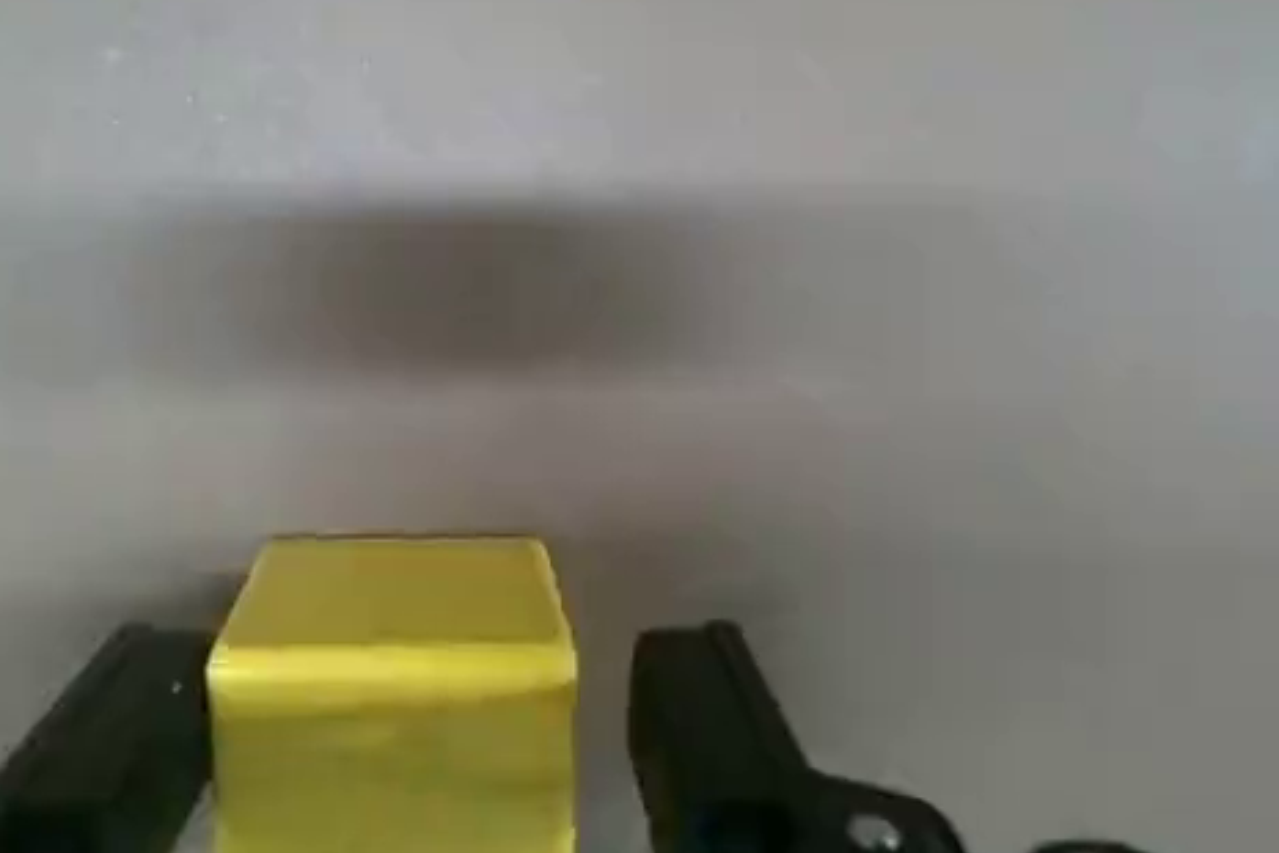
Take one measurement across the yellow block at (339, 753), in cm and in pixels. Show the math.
Actual span ≈ 4.3 cm
Edges: (215, 753), (570, 753)
Span in pixels = 570 - 215 = 355 px
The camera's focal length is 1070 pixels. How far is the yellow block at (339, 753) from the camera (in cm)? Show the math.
Distance = focal length · actual span / span in pixels = 1070 · 4.3 / 355 = 13.0 cm
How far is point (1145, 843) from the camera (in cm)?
19.6
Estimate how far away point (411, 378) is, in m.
0.18
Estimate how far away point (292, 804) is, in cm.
12.8
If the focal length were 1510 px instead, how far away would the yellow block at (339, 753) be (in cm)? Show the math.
Distance = focal length · actual span / span in pixels = 1510 · 4.3 / 355 = 18.3 cm
